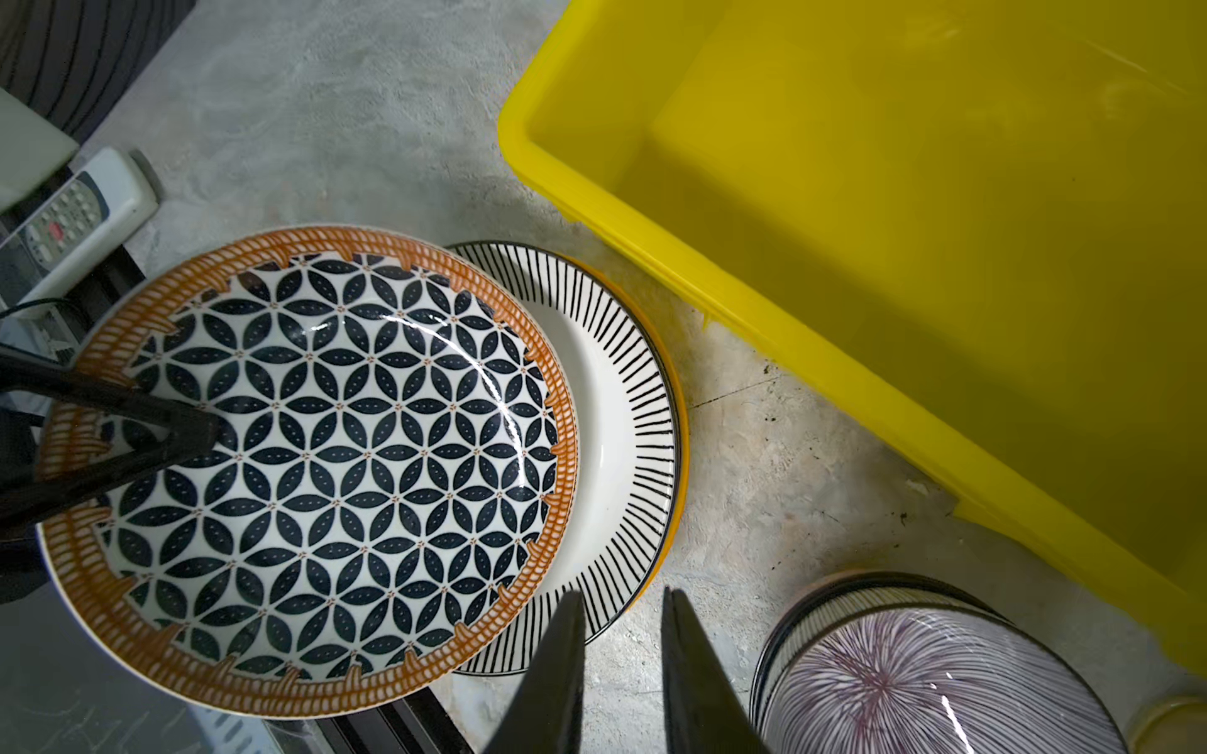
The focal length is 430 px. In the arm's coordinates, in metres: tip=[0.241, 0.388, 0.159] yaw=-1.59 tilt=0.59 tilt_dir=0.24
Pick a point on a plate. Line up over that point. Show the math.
Plate: pixel (312, 567)
Going straight down, the gripper lands at: (655, 508)
Gap right in the image ≈ -0.166 m
Gap up in the image ≈ -0.027 m
Image right, in the arm's axes = (cos(yaw), sin(yaw)) = (cos(-1.59), sin(-1.59)) = (-0.019, -1.000)
Image up, in the arm's axes = (-sin(yaw), cos(yaw)) = (1.000, -0.019)
Move = gap right × image right + gap up × image up = -0.166 × (-0.019, -1.000) + (-0.027) × (1.000, -0.019) = (-0.024, 0.167) m
Goal = tip + move = (0.241, 0.388) + (-0.024, 0.167) = (0.217, 0.555) m
Distance to move = √((-0.024)² + 0.167²) = 0.169 m
Lined up before the move (within 0.02 m)? 0.169 ≥ 0.02, so no
